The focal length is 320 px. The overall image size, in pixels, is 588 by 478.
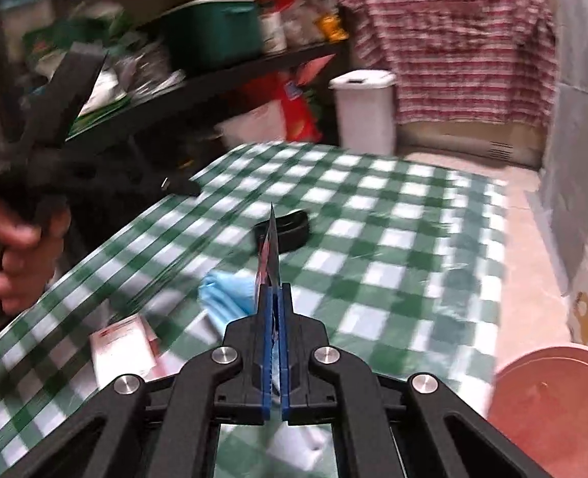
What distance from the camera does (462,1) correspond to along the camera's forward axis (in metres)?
0.73

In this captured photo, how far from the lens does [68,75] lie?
0.14 m

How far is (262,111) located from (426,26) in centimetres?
70.4

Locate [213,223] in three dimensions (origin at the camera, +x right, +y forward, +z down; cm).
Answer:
(-10.4, 39.7, -2.0)

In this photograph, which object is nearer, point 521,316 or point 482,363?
point 482,363

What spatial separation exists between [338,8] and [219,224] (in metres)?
1.05

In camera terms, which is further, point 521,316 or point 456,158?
point 456,158

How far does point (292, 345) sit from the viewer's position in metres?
0.09

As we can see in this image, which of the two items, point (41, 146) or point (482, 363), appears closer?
point (41, 146)

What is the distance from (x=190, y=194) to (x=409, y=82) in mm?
1054

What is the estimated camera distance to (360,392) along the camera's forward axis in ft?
0.22

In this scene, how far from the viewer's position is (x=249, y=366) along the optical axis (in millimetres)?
78

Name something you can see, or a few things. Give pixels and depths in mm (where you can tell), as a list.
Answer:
- pink bucket (581, 419)
- black-and-red packet (270, 250): 140 mm
- blue crumpled scrap (227, 297)
- band (285, 230)
- white-and-red paper (122, 343): 208 mm

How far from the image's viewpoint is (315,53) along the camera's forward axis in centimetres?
84.5

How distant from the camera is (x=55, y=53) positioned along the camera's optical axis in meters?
0.31

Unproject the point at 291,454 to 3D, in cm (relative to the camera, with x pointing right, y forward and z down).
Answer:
(0.1, 17.1, 14.1)

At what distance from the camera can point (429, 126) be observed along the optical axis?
1.13m

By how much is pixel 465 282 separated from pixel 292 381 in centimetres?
25.0
